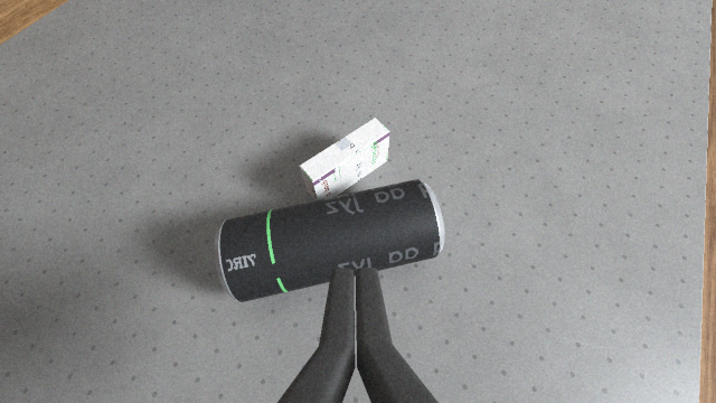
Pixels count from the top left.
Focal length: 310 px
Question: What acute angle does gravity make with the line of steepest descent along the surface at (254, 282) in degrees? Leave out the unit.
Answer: 34

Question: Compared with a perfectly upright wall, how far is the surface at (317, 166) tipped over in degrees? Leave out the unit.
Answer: 90

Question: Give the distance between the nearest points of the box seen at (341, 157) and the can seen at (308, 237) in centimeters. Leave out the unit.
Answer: 1.1

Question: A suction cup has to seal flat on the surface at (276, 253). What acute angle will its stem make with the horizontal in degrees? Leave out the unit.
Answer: 66

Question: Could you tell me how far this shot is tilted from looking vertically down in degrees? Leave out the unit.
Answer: 27

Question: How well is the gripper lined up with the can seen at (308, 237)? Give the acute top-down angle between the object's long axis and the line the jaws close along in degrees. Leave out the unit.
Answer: 12

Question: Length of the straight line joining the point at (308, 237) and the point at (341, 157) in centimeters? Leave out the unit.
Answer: 6.8

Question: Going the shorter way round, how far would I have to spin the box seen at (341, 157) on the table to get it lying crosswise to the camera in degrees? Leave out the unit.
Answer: 38

